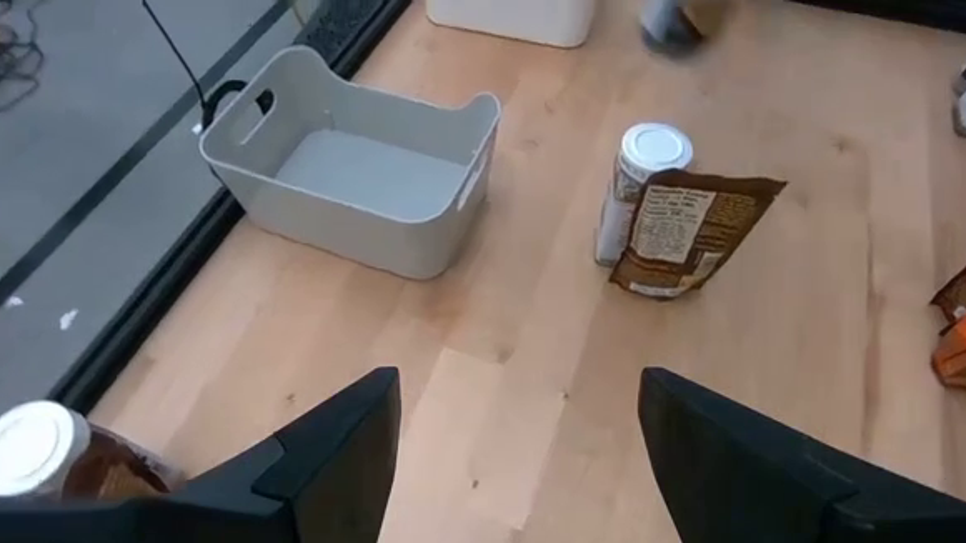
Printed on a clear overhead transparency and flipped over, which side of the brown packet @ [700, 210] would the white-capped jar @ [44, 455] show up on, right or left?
Right
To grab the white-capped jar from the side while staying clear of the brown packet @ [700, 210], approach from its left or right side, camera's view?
Left
